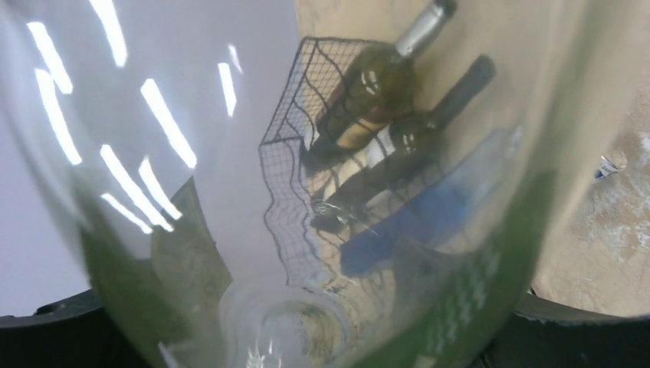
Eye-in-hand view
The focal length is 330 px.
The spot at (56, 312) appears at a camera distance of 3 inches.
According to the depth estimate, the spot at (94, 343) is 3 inches from the camera.
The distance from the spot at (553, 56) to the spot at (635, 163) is 4 inches.
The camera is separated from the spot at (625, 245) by 10 inches.
